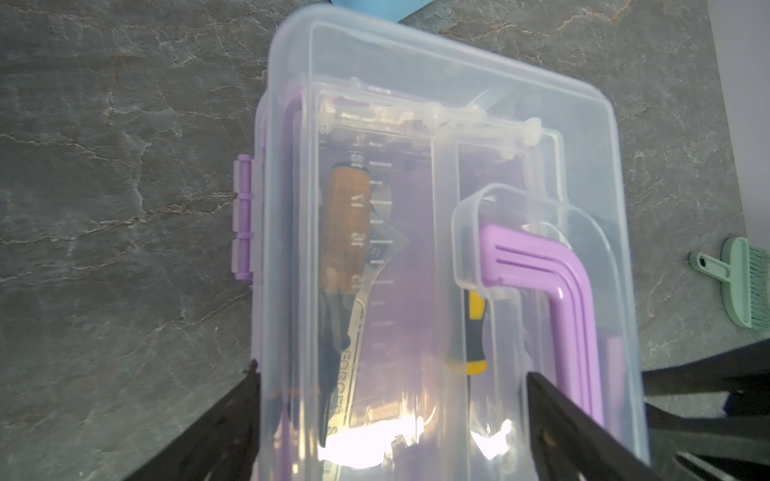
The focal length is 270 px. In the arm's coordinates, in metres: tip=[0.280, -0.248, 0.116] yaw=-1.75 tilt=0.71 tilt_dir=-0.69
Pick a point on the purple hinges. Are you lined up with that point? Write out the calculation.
Purple hinges: pixel (243, 217)
Where the gripper would land, going straight down: (331, 333)
Error right in the image: about -0.051 m
Error up in the image: about 0.059 m
Image right, in the arm's axes = (cos(yaw), sin(yaw)) = (cos(-1.75), sin(-1.75)) = (-0.178, -0.984)
Image up, in the arm's axes = (-sin(yaw), cos(yaw)) = (0.984, -0.178)
Move = error right * image right + error up * image up = -0.051 * (-0.178, -0.984) + 0.059 * (0.984, -0.178) = (0.067, 0.040) m
New position = tip + move = (0.280, -0.248) + (0.067, 0.040) = (0.347, -0.208) m
Length of the move = sqrt(0.067^2 + 0.040^2) = 0.078 m
Lined up (within 0.02 m)? 0.078 >= 0.02, so no
